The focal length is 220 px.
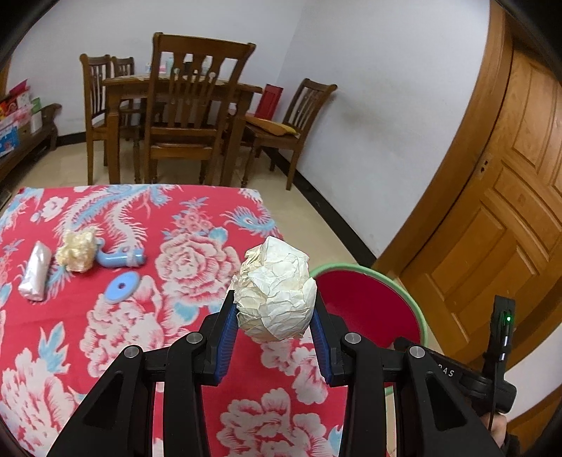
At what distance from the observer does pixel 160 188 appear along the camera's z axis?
1.156 feet

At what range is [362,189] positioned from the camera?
1.235 metres

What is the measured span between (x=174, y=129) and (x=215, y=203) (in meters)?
0.685

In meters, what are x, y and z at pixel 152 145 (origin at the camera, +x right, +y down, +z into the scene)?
(-0.567, -0.433, 0.806)

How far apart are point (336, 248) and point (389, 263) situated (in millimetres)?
361

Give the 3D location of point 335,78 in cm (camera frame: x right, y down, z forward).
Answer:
(44.2, -121.6, 125.0)

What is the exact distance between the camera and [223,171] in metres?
1.236

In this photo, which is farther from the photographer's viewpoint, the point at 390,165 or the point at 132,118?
the point at 132,118

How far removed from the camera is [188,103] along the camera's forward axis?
2.430 ft

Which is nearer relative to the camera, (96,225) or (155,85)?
(96,225)

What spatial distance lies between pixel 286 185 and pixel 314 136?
18.24 inches

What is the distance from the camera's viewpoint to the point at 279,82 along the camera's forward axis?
191.7cm

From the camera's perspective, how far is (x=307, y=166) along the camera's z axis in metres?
1.679

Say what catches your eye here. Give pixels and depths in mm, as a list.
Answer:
- crumpled paper ball (276, 292): 90 mm

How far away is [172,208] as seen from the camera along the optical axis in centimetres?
32.1

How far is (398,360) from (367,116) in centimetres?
141.3

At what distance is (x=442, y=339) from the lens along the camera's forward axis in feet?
3.089

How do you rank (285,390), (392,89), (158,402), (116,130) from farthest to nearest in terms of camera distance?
(392,89)
(116,130)
(285,390)
(158,402)
